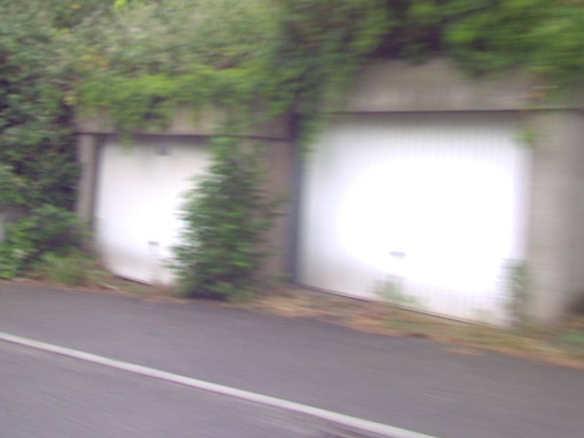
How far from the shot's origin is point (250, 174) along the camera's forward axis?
358 inches

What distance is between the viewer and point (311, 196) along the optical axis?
9.48 meters

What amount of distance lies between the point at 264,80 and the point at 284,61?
0.32 metres

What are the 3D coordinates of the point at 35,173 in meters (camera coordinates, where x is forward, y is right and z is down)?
(11.09, -3.90, -0.66)

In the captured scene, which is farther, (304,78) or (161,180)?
(161,180)

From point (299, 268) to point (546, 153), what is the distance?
3313 mm

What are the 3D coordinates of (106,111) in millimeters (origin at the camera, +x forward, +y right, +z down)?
(10510, -2638, -1491)

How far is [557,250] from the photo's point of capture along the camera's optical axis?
740 cm

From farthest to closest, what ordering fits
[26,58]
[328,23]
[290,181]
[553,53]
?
[26,58]
[290,181]
[328,23]
[553,53]

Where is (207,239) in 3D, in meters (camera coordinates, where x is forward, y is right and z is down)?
(9.57, -1.08, 0.25)

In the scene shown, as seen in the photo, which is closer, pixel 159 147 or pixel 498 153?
pixel 498 153

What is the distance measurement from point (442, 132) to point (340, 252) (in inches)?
71.8

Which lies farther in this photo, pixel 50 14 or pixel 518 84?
pixel 50 14

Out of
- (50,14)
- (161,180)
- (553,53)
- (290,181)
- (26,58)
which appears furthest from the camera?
(50,14)

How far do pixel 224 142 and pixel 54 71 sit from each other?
4.04 meters

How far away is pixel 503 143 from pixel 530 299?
4.89ft

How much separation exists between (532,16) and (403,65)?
138 centimetres

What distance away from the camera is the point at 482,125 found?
810 centimetres

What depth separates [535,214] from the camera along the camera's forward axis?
751 cm

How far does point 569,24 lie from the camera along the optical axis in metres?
7.03

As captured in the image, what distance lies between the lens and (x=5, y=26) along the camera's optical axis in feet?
38.5

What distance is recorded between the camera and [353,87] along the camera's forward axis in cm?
868

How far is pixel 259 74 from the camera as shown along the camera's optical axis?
9072mm
